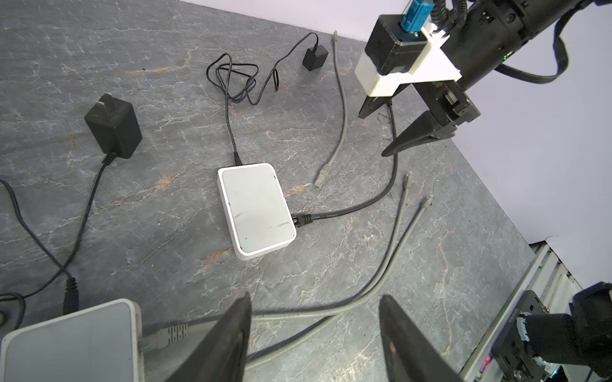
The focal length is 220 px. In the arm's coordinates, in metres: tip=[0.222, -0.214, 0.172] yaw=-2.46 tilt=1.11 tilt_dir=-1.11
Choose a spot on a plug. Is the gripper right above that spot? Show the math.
Plug: at (111, 121)
Spot straight below the gripper: (243, 330)
Error right in the picture: about -0.159 m
Error up in the picture: about 0.156 m
Picture right, in the arm's axes = (cos(yaw), sin(yaw)) = (cos(-2.46), sin(-2.46)) = (-0.777, -0.630)
Picture up, in the arm's axes = (-sin(yaw), cos(yaw)) = (0.630, -0.777)
Move = error right * picture right + error up * picture up = -0.159 * (-0.777, -0.630) + 0.156 * (0.630, -0.777) = (0.222, -0.021) m
New position = tip + move = (0.222, -0.214) + (0.222, -0.021) = (0.444, -0.235) m
Length of the move = sqrt(0.222^2 + (-0.021)^2) = 0.223 m
Lined up (within 0.02 m)? 0.223 >= 0.02, so no
